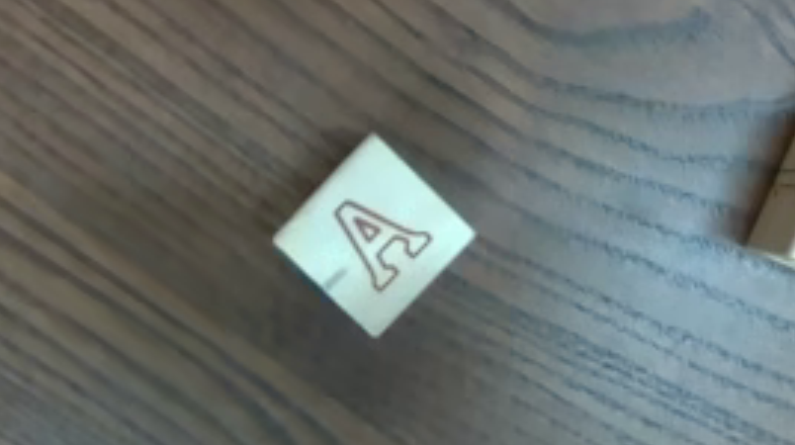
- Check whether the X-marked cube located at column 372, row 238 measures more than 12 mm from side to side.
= yes
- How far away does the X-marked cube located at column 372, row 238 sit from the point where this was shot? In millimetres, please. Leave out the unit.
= 193
